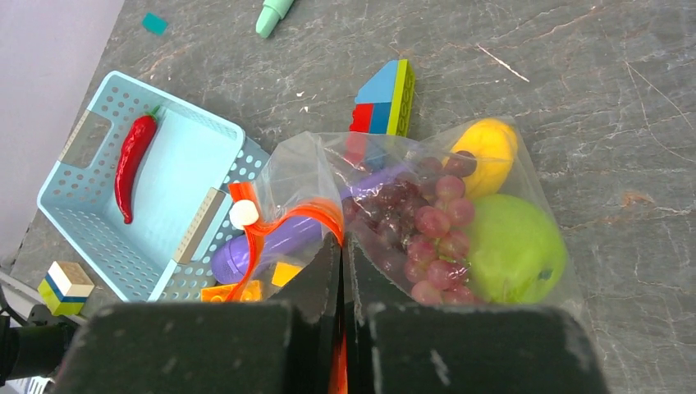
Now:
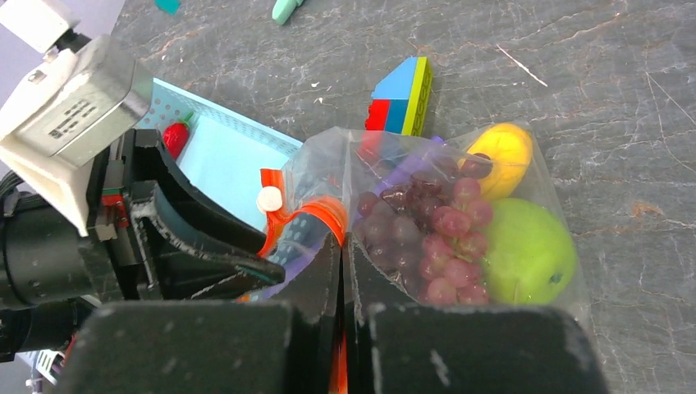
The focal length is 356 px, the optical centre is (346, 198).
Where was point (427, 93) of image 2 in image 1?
[410, 96]
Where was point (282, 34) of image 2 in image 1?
[267, 47]
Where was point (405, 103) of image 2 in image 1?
[387, 105]
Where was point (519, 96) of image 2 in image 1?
[501, 93]
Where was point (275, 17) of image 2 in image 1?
[258, 31]
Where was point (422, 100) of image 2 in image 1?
[405, 102]
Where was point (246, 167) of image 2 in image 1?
hidden
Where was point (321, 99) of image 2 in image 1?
[306, 108]
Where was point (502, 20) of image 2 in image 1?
[481, 20]
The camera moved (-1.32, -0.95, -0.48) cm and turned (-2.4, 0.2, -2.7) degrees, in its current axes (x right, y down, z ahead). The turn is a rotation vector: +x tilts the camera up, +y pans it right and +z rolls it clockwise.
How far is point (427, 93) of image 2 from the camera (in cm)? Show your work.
In image 1: (410, 96)
Lens distortion: small
Without the rotation = (410, 96) rotated by (2.4, -0.2, 2.7) degrees = (415, 83)
Disparity in x = 415 - 427 = -12 px
Pixels from centre = 415 - 346 = 69 px
Depth = (focal length * move right - pixels from centre * move ahead) / disparity = (356 * (-1.32) - 69 * (-0.48)) / (-12) = (-469.92 - (-33.12)) / (-12) = -436.8 / (-12) = 36.4 cm
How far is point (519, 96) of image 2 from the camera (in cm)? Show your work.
In image 1: (501, 93)
Lens distortion: small
Without the rotation = (501, 93) rotated by (2.4, -0.2, 2.7) degrees = (507, 84)
Disparity in x = 507 - 519 = -12 px
Pixels from centre = 507 - 346 = 161 px
Depth = (focal length * move right - pixels from centre * move ahead) / disparity = (356 * (-1.32) - 161 * (-0.48)) / (-12) = (-469.92 - (-77.28)) / (-12) = -392.64 / (-12) = 32.7 cm
